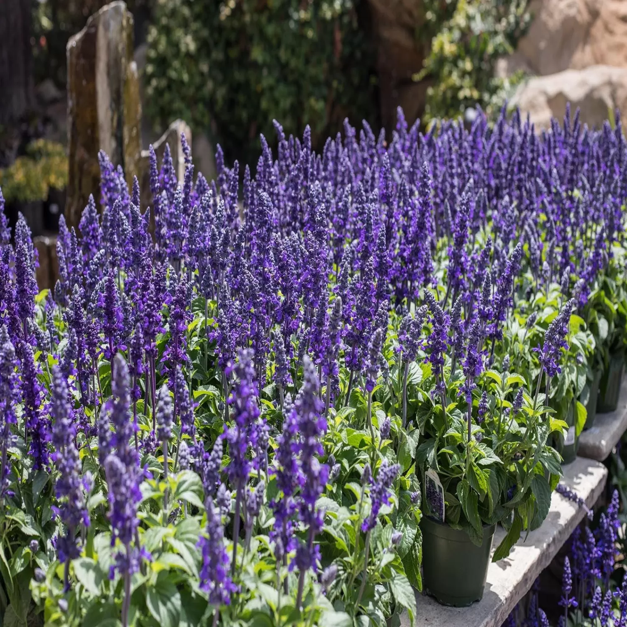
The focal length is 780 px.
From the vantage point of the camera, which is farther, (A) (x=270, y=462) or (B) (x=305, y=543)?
(A) (x=270, y=462)

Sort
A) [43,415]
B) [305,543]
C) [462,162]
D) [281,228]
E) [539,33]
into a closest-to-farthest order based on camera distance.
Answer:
[305,543] → [43,415] → [281,228] → [462,162] → [539,33]

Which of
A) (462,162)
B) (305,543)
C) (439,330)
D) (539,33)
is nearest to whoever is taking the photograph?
(305,543)

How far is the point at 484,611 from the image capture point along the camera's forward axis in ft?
10.6

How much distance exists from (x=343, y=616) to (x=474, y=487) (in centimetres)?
110

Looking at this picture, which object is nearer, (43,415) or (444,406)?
(43,415)

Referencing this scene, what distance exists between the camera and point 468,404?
2971 millimetres

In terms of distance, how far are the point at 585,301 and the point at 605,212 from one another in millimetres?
1103

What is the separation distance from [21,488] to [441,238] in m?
3.08

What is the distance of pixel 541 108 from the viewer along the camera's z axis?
10.3 metres

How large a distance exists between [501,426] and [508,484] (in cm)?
25

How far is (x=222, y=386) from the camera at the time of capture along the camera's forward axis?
300cm

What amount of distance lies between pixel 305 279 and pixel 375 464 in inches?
31.9

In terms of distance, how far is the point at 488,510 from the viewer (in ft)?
10.3

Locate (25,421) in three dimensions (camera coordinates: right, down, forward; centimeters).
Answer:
(-91, 34, 245)

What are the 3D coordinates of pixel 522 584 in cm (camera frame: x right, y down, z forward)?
(94, 122, 352)

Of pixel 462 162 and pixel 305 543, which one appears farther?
pixel 462 162

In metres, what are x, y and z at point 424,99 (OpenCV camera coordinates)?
(1.91, -3.66, 13.34)

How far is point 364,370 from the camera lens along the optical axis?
2.75 metres

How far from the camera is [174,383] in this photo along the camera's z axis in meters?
2.76

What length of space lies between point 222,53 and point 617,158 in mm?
8398

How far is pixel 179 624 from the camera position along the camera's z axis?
1940 millimetres

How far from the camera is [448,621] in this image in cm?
316
